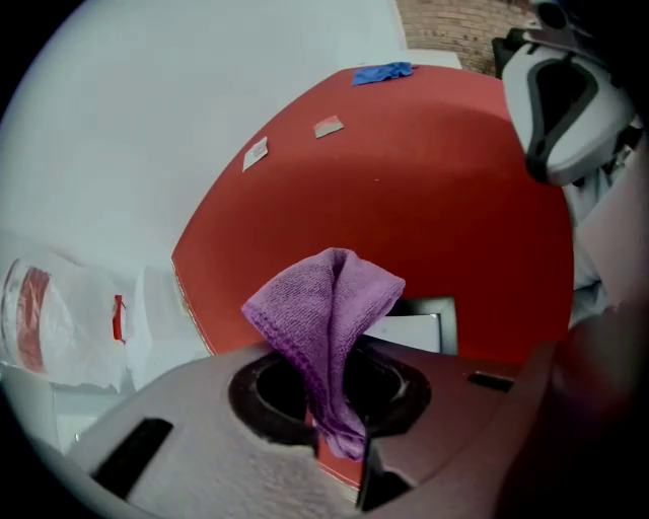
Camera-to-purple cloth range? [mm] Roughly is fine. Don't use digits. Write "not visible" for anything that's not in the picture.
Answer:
Ninety-two millimetres
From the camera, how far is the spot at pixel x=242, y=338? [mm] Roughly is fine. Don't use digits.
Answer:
One hundred eighty-two millimetres
